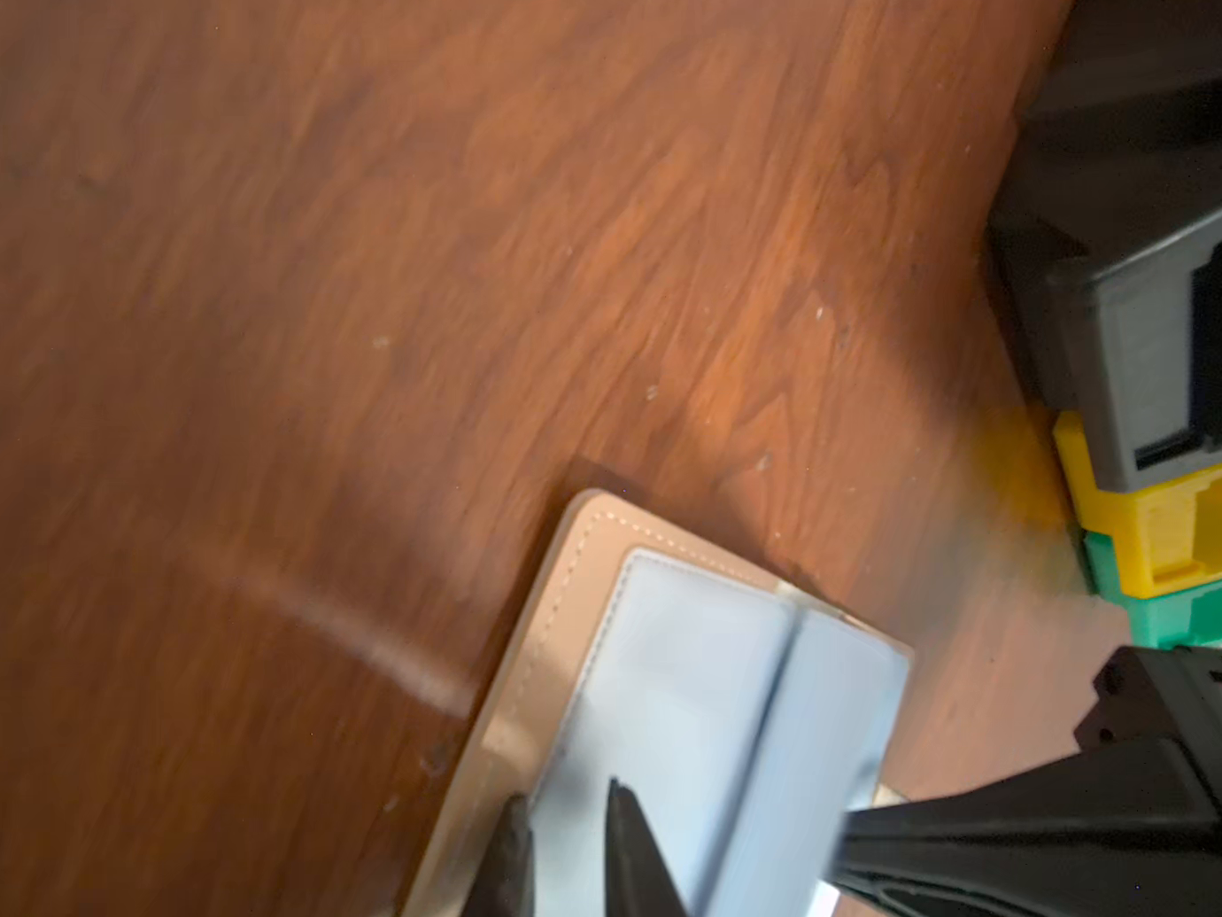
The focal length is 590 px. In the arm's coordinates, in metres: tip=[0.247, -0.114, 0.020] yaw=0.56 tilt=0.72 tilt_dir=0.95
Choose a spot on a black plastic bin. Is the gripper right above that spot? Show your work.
Black plastic bin: pixel (1218, 196)
Spot straight below the gripper: (554, 782)
Gap right in the image ≈ 0.145 m
Gap up in the image ≈ 0.096 m
Image right, in the arm's axes = (cos(yaw), sin(yaw)) = (cos(0.56), sin(0.56)) = (0.847, 0.531)
Image up, in the arm's axes = (-sin(yaw), cos(yaw)) = (-0.531, 0.847)
Move = gap right × image right + gap up × image up = 0.145 × (0.847, 0.531) + 0.096 × (-0.531, 0.847) = (0.072, 0.158) m
New position = tip + move = (0.247, -0.114) + (0.072, 0.158) = (0.319, 0.044) m
Length of the move = √(0.072² + 0.158²) = 0.174 m
Lined up (within 0.02 m)? 0.174 ≥ 0.02, so no
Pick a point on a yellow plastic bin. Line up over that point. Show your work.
Yellow plastic bin: pixel (1187, 528)
Spot straight below the gripper: (554, 782)
Gap right in the image ≈ 0.292 m
Gap up in the image ≈ -0.006 m (as if seen from straight overhead; perspective puts the point's pixel above the landing spot)
Image right, in the arm's axes = (cos(yaw), sin(yaw)) = (cos(0.56), sin(0.56)) = (0.847, 0.531)
Image up, in the arm's axes = (-sin(yaw), cos(yaw)) = (-0.531, 0.847)
Move = gap right × image right + gap up × image up = 0.292 × (0.847, 0.531) + (-0.006) × (-0.531, 0.847) = (0.251, 0.150) m
New position = tip + move = (0.247, -0.114) + (0.251, 0.150) = (0.498, 0.036) m
Length of the move = √(0.251² + 0.150²) = 0.292 m
Lined up to begin with (within 0.02 m)? 0.292 ≥ 0.02, so no
